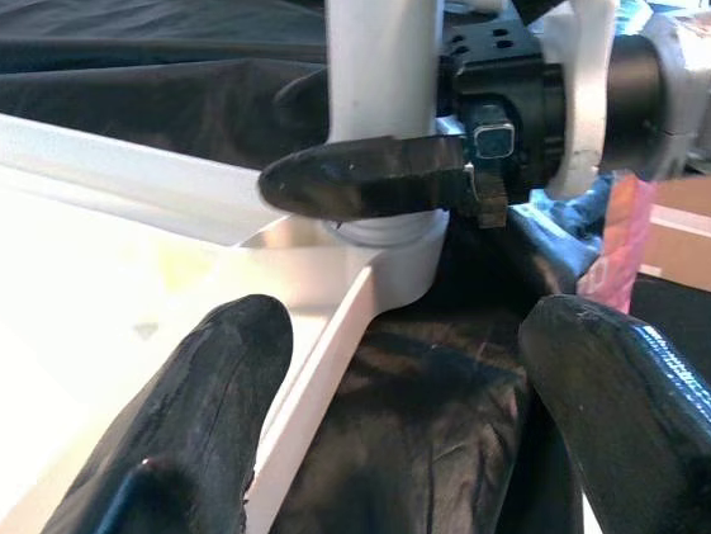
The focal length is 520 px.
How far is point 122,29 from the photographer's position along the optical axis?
0.43 meters

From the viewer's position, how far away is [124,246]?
0.22 meters

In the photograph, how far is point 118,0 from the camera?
495mm

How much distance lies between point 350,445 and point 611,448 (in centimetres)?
10.9

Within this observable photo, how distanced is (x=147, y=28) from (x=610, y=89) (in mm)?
405

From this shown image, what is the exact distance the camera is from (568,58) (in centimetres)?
16.2

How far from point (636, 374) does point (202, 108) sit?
0.29 metres

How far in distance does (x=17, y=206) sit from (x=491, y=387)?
0.744 ft

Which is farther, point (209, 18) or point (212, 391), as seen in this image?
point (209, 18)

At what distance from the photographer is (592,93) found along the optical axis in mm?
162

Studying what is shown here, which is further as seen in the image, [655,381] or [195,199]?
[195,199]

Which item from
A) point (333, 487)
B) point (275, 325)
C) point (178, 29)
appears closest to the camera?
point (275, 325)

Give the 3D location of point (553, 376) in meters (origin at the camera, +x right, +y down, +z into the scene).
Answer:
(0.036, 0.020, 0.093)

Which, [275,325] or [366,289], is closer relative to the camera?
[275,325]

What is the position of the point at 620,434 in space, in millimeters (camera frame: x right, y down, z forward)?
(36, 23, 70)

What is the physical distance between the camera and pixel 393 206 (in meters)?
0.17

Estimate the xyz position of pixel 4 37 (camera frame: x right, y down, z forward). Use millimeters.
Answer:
(-261, -171, 386)

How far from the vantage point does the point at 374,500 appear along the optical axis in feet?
0.52

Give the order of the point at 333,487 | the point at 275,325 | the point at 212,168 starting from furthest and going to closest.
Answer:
the point at 212,168, the point at 333,487, the point at 275,325

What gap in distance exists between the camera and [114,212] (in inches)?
9.43

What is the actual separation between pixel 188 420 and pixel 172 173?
18.7 cm

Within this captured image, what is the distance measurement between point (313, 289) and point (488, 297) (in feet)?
0.24

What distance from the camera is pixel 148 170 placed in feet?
0.76
